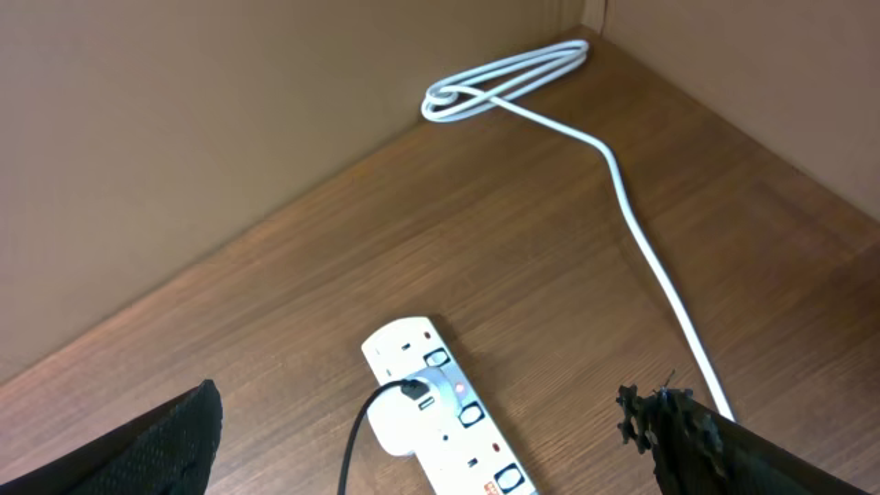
Depth-wise, along the approach, the white adapter at (437, 426) lies in front of the fingers by 17 centimetres.
In the end effector frame, the vertical misalignment between the approach axis and the white adapter at (437, 426) is 19 centimetres down.
